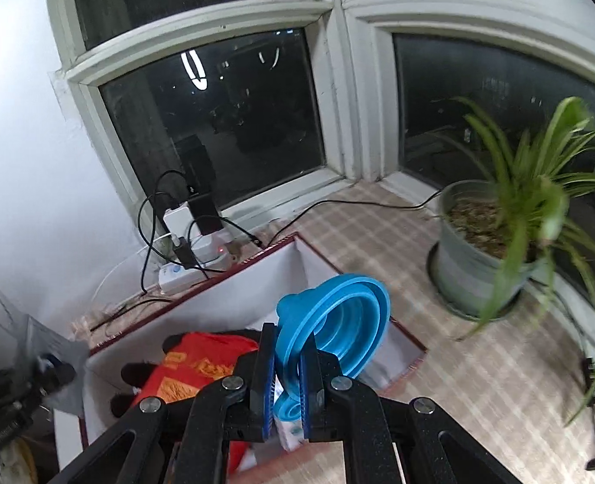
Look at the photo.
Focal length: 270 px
[INFO] farther-by point (362, 60) vs point (116, 64) (mm): 138
[INFO] sensor-to-point (161, 304) distance (mm): 379
[INFO] depth reading for point (203, 243) (mm): 384
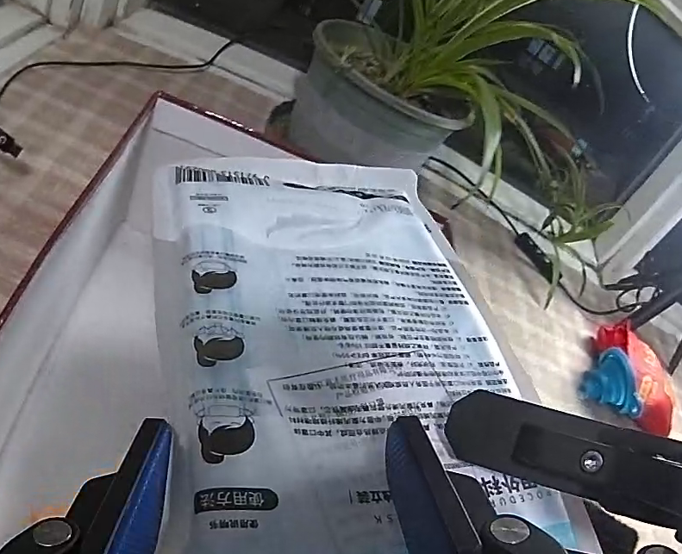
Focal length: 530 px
[INFO] sensor-to-point (245, 214) distance (mm): 178
[INFO] depth reading for point (96, 73) (mm): 425
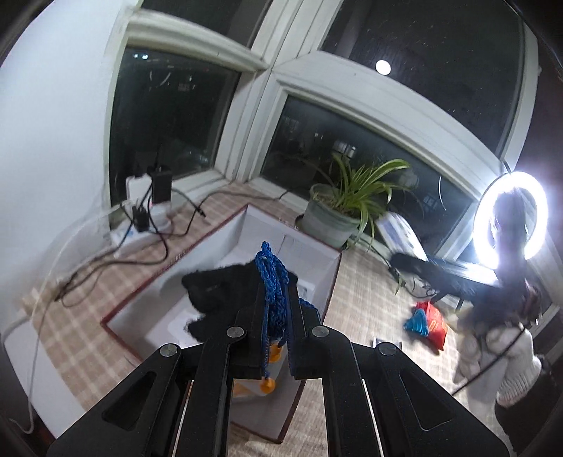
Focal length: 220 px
[INFO] sensor-to-point (220, 258) distance (mm): 381
[INFO] depth reading for point (454, 309) (mm): 521
